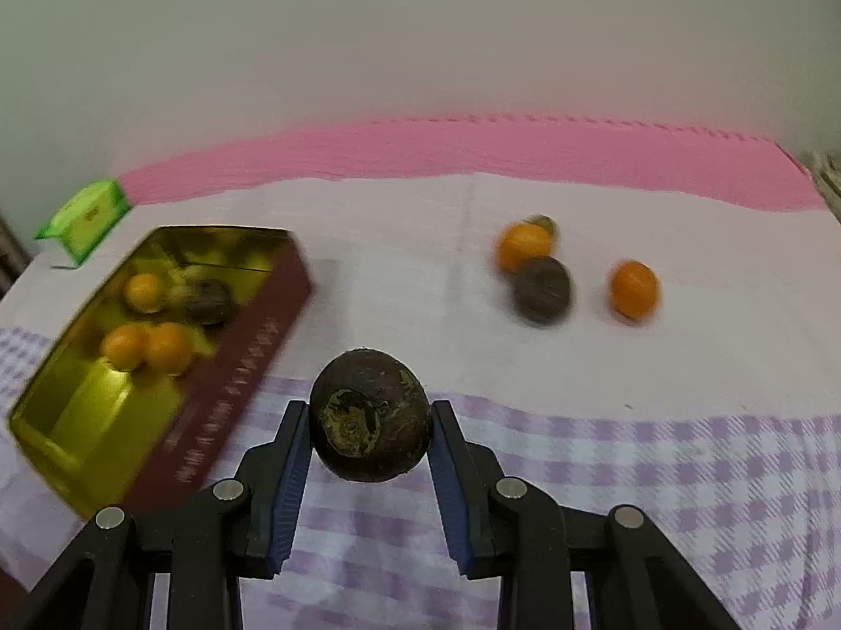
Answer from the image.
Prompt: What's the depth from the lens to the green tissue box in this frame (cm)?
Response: ~46.0 centimeters.

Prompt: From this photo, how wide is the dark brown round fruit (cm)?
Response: ~3.5 centimeters.

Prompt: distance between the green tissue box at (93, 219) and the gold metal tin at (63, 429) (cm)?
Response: ~32.7 centimeters.

